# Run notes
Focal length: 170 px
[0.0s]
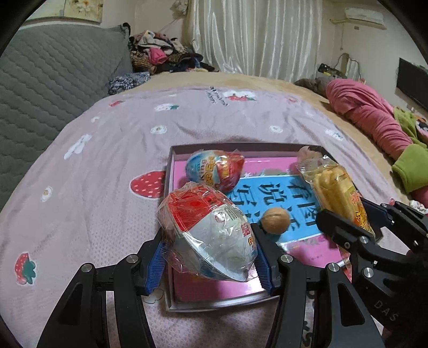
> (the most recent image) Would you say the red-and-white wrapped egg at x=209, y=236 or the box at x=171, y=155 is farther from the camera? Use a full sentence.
Ranking the red-and-white wrapped egg at x=209, y=236 and the box at x=171, y=155 by depth, the farther comes out as the box.
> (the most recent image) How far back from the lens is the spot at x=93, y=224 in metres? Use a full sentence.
Along the camera's viewing axis, the spot at x=93, y=224 is 0.174 meters out.
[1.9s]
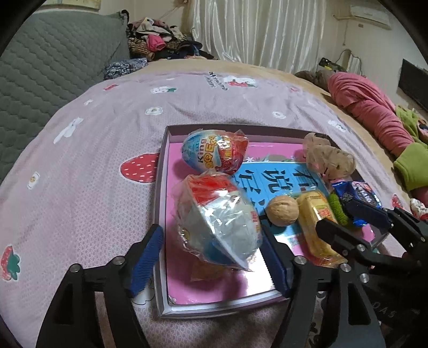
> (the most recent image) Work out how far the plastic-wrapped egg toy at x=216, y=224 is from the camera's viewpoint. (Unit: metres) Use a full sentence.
The depth of the plastic-wrapped egg toy at x=216, y=224 is 0.085 meters.
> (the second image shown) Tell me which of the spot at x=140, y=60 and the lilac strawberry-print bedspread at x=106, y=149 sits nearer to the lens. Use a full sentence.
Checking the spot at x=140, y=60 against the lilac strawberry-print bedspread at x=106, y=149, the one with less depth is the lilac strawberry-print bedspread at x=106, y=149.
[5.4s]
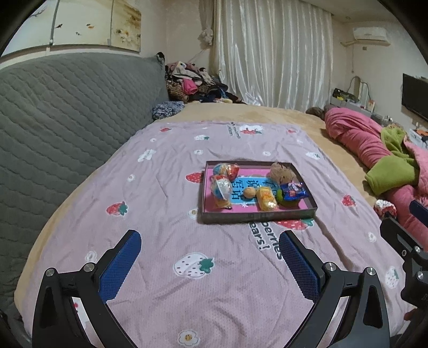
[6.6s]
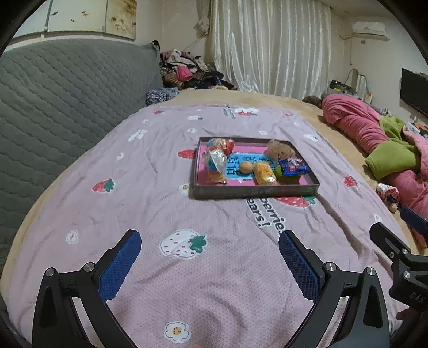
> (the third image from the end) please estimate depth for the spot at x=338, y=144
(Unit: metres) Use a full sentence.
The image puts the spot at x=338, y=144 at a depth of 0.300 meters.
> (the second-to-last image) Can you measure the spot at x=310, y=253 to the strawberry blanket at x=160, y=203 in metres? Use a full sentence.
The 3D distance between the spot at x=310, y=253 and the strawberry blanket at x=160, y=203 comes to 0.401 meters.
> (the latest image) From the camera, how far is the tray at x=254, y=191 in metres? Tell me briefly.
The depth of the tray at x=254, y=191 is 0.350 meters.
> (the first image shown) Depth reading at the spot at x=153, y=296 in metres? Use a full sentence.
The range from the camera to the spot at x=153, y=296 is 0.129 meters.
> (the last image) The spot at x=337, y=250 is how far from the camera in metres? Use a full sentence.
The spot at x=337, y=250 lies at roughly 0.226 meters from the camera.
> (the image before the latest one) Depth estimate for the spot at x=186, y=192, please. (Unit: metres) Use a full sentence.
Relative to the camera, the spot at x=186, y=192 sits at a depth of 0.471 meters.
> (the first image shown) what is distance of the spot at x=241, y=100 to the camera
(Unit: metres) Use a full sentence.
The camera is separated from the spot at x=241, y=100 by 0.520 meters.
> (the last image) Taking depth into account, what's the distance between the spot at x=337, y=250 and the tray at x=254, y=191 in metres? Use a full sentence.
From the spot at x=337, y=250 to the tray at x=254, y=191 it is 0.218 meters.
